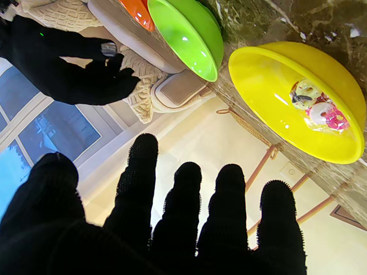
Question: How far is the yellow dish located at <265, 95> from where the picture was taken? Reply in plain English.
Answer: The camera is 24.8 centimetres from the yellow dish located at <265, 95>.

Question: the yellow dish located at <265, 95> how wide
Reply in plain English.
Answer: Just about 12.1 centimetres.

